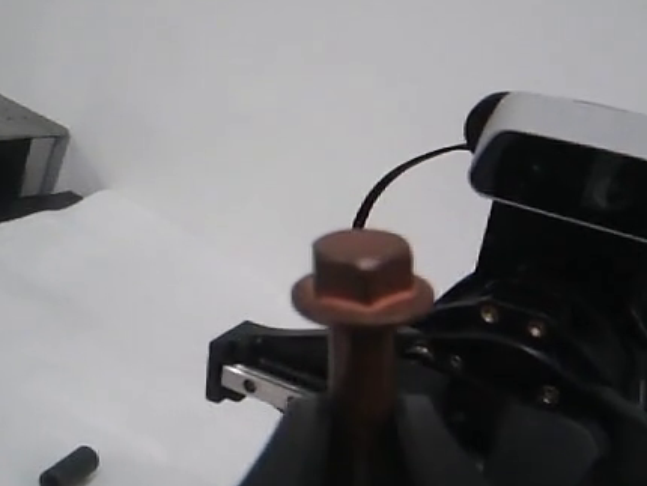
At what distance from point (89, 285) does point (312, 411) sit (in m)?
0.605

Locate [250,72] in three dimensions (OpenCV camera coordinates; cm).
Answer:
(-7.8, -18.3, 80.4)

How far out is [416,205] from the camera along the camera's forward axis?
0.780 metres

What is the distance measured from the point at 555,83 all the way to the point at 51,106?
0.570m

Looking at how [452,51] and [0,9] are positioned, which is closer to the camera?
[452,51]

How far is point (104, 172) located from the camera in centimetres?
88.8

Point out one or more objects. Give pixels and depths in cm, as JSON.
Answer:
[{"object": "bolt", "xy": [360, 373], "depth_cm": 10.2}]

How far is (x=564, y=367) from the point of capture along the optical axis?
18.0cm

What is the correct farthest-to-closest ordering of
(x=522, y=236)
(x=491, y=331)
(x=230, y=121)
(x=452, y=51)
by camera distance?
(x=230, y=121) > (x=452, y=51) > (x=522, y=236) > (x=491, y=331)

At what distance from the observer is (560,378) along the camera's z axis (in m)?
0.177

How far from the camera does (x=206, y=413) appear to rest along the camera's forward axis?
1.849ft

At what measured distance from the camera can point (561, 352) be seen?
0.186 meters

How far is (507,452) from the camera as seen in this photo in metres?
0.165

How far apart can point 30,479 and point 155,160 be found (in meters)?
0.486

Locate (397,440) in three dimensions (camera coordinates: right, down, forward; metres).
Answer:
(0.010, 0.027, 0.099)

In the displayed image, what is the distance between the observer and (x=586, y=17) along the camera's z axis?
0.696 meters

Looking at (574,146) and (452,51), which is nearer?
(574,146)

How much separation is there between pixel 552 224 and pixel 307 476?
5.49 inches
